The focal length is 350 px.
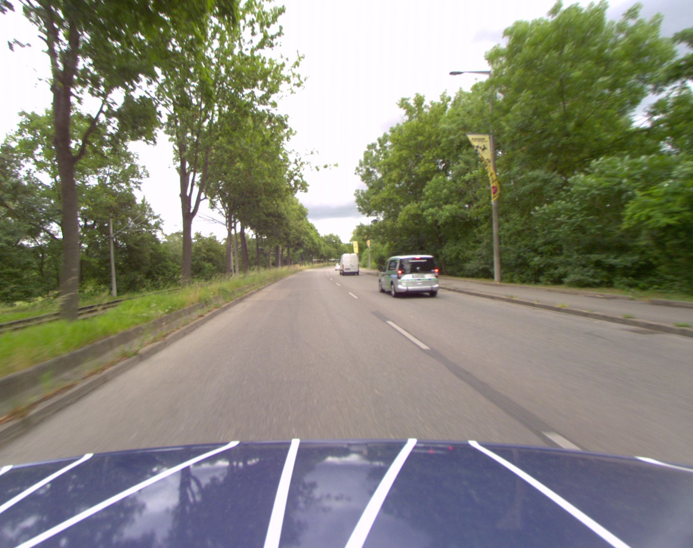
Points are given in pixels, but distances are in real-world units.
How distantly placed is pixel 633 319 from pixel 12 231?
28.3 m

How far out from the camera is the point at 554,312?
10.9 meters

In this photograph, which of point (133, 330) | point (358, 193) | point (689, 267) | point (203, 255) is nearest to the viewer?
point (133, 330)

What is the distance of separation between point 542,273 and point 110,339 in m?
17.8

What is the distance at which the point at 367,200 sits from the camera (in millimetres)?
36131

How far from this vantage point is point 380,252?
53.3 m

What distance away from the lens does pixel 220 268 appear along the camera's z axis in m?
63.9

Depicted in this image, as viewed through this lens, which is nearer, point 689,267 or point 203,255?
point 689,267

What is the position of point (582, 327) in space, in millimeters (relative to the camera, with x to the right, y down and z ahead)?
(5214, 1195, 8783)

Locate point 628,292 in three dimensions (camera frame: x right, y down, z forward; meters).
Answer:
(8.86, 0.59, 12.65)

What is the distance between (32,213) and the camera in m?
22.9

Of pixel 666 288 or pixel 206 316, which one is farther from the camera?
pixel 666 288

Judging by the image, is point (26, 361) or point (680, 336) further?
point (680, 336)

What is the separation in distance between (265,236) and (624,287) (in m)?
32.6

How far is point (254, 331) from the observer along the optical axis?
858 centimetres

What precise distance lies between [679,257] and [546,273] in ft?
13.9

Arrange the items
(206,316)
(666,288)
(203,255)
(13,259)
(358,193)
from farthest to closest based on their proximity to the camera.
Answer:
1. (203,255)
2. (358,193)
3. (13,259)
4. (666,288)
5. (206,316)

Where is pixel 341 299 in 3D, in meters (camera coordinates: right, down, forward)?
(-0.36, 1.04, 14.66)

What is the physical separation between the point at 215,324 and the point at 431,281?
789cm

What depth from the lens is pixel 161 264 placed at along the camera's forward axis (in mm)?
38111

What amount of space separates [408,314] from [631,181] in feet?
27.4

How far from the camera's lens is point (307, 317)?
34.5 feet

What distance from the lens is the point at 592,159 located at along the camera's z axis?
16623 mm
